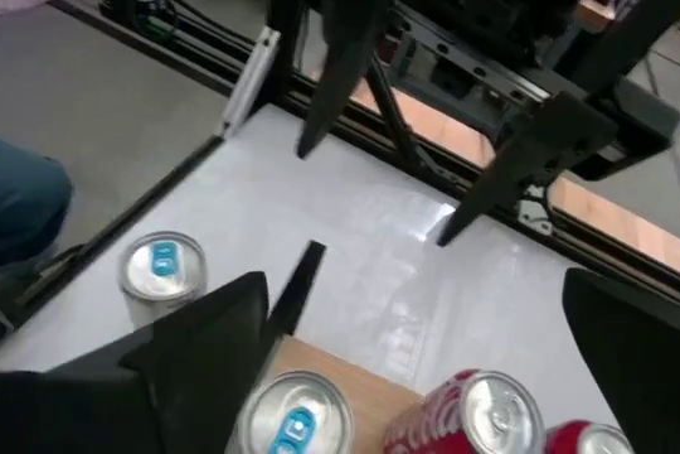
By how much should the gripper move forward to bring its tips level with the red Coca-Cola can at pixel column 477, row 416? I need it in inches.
Still 3.2 inches.
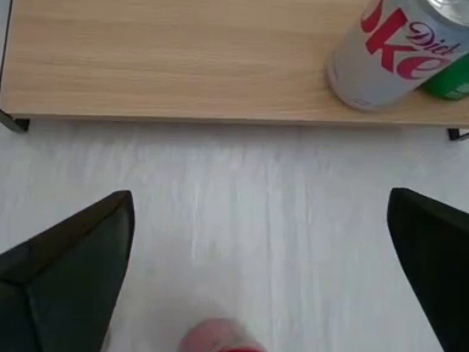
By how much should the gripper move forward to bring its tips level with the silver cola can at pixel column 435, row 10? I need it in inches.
Still 4.9 inches.
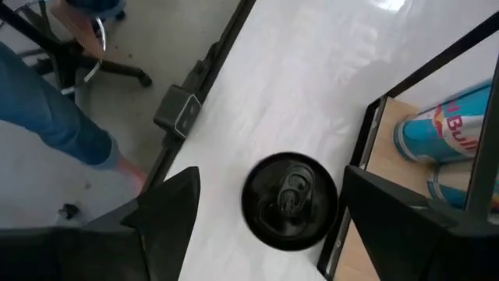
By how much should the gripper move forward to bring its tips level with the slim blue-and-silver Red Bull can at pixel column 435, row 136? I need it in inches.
Still 3.7 inches.
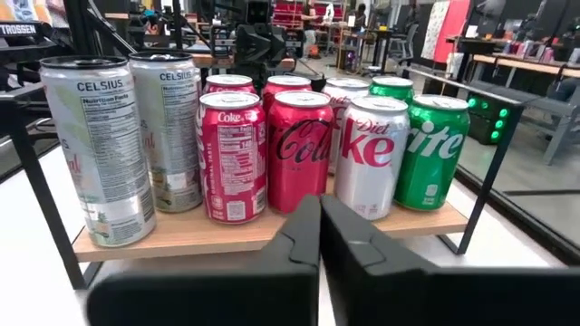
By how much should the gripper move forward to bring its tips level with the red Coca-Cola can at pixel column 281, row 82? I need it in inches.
Still 10.6 inches.
